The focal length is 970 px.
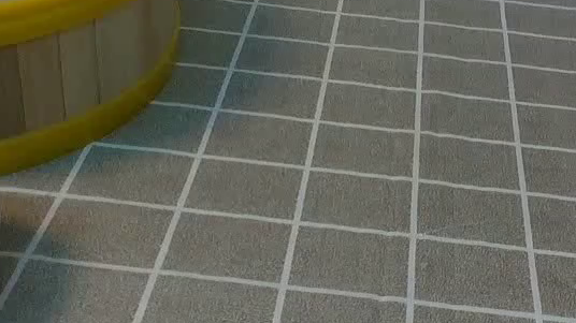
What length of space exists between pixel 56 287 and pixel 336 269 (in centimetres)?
10.2

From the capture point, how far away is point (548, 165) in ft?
1.42

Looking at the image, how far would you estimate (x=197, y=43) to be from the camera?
1.690ft

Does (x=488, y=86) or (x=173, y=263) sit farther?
(x=488, y=86)

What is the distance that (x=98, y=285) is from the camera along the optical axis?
353 millimetres

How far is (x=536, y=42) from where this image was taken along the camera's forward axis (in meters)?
0.54

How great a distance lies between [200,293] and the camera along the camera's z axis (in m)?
0.35

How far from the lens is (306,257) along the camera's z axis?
0.37 meters

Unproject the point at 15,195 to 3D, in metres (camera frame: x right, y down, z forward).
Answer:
(-0.108, 0.014, 0.395)

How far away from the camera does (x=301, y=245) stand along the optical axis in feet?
1.24

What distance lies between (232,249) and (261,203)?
0.03 metres

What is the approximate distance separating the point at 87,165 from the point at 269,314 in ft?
0.39

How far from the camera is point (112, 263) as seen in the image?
36.3cm

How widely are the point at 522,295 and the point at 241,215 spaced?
0.377 feet

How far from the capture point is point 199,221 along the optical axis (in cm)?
38.7

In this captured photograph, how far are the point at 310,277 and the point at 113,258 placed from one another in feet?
0.24

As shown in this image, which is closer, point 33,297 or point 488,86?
point 33,297

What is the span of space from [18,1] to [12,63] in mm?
24

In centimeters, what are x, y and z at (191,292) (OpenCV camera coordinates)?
(-3.5, 4.7, 35.3)

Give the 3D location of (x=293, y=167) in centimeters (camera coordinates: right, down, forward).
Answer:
(0.3, 0.3, 42.2)
